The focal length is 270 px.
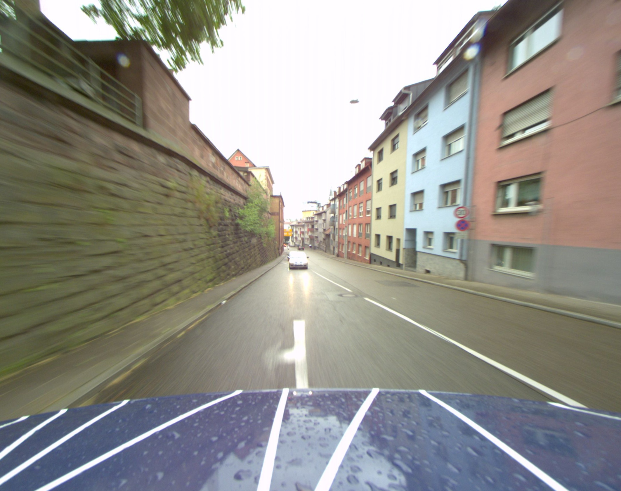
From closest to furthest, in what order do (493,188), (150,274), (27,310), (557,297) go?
(27,310)
(150,274)
(557,297)
(493,188)

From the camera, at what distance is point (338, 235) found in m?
53.8

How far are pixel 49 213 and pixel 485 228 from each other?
1488cm

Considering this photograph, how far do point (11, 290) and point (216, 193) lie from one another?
11.4 m

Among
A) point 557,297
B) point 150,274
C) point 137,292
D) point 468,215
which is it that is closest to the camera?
point 137,292

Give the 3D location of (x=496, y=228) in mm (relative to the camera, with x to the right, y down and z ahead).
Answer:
(7813, -663, 12144)

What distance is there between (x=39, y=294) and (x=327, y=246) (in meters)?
69.6

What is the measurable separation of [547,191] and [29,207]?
44.7ft

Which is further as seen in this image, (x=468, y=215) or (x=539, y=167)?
(x=468, y=215)

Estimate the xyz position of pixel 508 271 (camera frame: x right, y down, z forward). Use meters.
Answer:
(7.94, 1.08, 11.59)

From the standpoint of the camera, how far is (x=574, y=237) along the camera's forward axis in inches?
353

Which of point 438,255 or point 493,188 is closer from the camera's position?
point 493,188

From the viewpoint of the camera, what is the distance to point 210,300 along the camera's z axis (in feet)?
27.6

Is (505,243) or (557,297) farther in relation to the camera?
(505,243)

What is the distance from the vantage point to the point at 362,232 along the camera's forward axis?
3507 centimetres

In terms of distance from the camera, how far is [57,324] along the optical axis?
3497mm

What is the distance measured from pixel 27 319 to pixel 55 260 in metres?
0.95

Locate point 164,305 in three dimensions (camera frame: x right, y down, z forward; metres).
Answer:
(-3.82, 1.55, 6.51)

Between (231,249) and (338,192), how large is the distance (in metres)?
44.8

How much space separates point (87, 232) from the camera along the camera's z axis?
4444 millimetres

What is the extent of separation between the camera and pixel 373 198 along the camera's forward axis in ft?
98.3

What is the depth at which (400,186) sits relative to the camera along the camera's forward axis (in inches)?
880

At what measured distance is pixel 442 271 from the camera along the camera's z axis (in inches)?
633
